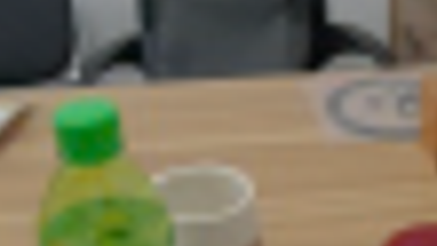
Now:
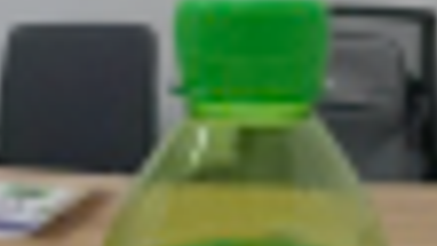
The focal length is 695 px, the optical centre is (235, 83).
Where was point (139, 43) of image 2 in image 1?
out of view
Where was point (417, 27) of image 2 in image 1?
out of view
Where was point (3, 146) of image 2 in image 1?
out of view
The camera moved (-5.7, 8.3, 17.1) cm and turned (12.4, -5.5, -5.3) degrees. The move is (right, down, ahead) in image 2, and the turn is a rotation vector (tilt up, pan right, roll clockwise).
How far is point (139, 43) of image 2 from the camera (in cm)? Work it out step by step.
In image 1: out of view, so can't triangulate
Depth by eye: about 152.6 cm
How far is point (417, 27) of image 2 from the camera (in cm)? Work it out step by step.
In image 1: out of view, so can't triangulate
Depth by eye: about 135.5 cm
